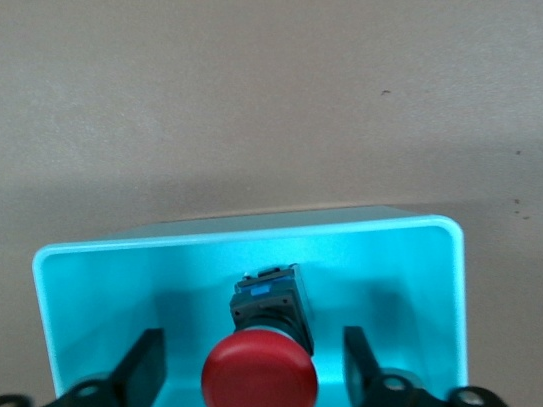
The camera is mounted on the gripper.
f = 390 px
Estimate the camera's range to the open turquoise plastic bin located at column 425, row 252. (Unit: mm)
approx. 149 mm
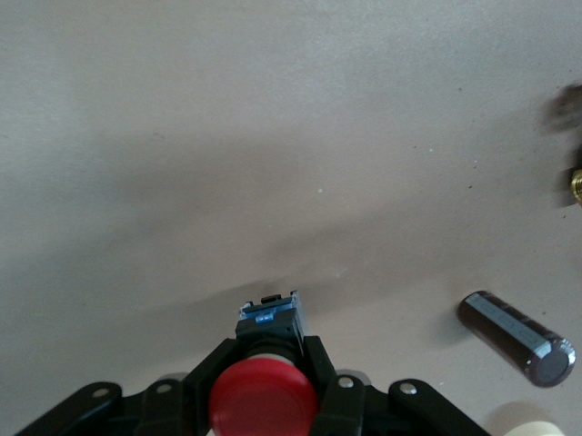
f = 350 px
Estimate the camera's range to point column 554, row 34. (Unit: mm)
approx. 189 mm
